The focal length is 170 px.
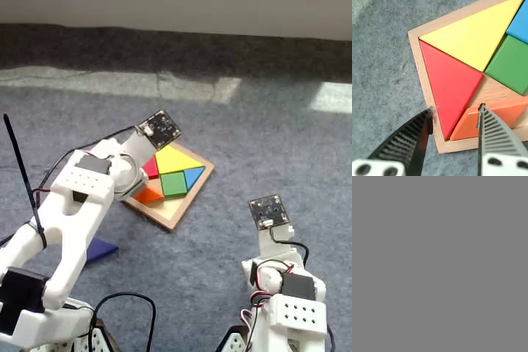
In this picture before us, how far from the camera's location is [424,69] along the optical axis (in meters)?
0.159

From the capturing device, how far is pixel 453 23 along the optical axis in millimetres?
148

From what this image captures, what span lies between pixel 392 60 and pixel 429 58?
0.157 feet

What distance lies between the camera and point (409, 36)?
6.43 inches

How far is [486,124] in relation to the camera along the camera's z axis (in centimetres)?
10.3

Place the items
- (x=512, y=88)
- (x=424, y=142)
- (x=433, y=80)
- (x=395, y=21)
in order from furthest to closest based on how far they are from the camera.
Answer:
(x=395, y=21), (x=433, y=80), (x=512, y=88), (x=424, y=142)

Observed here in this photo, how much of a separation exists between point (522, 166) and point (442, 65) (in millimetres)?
103

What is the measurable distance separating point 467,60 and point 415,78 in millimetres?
58

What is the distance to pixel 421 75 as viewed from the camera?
0.160 m

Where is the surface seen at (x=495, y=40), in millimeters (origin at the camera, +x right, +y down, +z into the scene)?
(46, -39, 137)

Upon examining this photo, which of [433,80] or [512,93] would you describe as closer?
[512,93]

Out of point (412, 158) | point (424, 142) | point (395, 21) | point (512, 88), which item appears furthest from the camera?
point (395, 21)

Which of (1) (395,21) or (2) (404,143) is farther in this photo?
(1) (395,21)

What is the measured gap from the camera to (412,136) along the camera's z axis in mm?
98

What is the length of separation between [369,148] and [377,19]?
146mm

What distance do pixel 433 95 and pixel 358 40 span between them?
0.379 feet

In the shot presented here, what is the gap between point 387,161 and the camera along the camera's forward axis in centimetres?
7.6

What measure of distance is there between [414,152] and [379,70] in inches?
4.94

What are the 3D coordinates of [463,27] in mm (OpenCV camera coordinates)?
(21, -53, 146)

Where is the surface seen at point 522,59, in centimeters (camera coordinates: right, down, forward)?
(6.5, -2.3, 13.1)

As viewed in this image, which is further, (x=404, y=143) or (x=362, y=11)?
(x=362, y=11)

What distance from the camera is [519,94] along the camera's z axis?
135 mm

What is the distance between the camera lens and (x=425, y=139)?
113 mm
